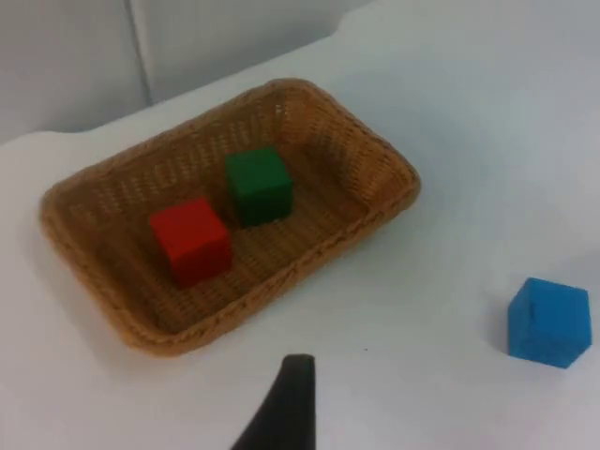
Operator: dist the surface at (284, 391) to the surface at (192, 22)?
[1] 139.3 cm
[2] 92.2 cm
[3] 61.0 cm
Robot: 3
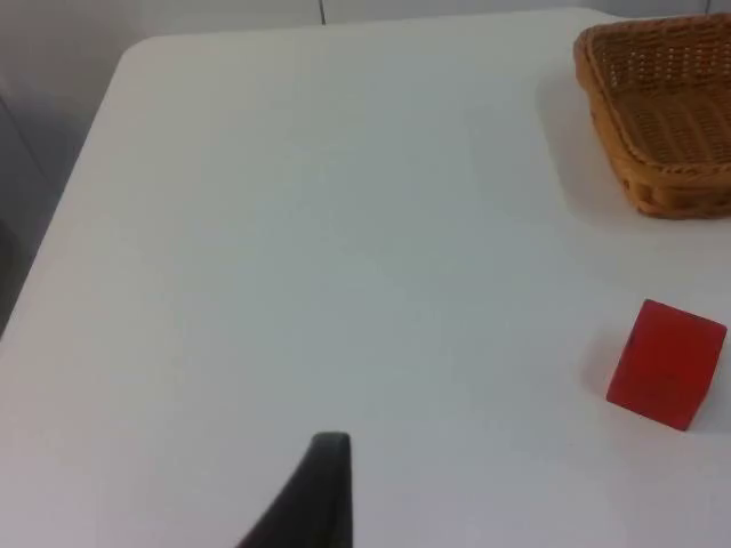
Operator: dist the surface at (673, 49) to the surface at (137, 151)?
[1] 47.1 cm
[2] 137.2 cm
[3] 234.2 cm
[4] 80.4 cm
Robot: 1
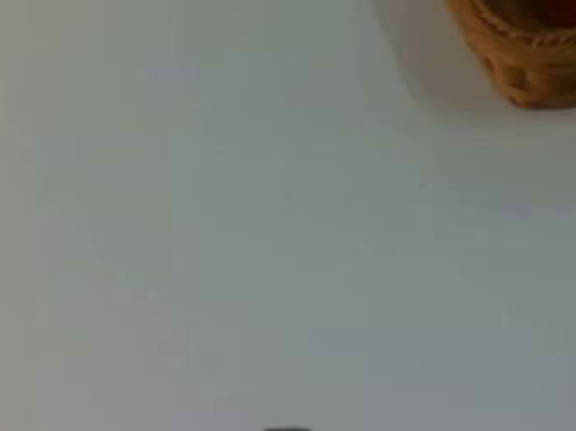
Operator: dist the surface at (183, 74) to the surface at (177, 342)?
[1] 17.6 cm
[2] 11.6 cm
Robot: 1
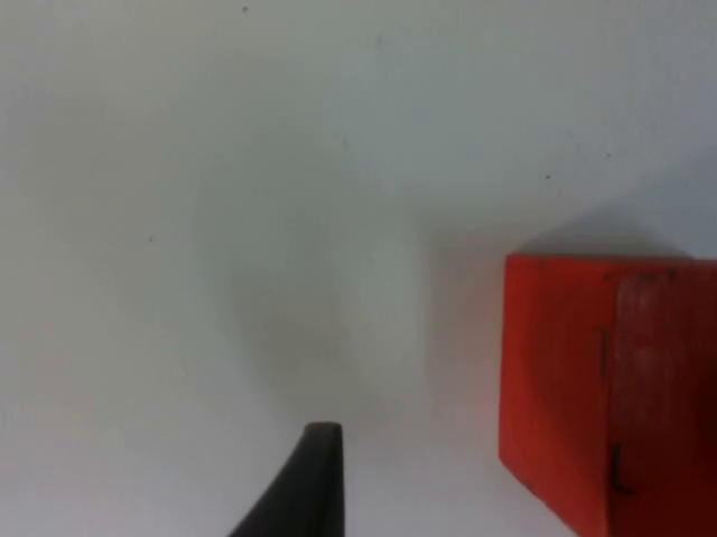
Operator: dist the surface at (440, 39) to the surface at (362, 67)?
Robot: 1.9 cm.
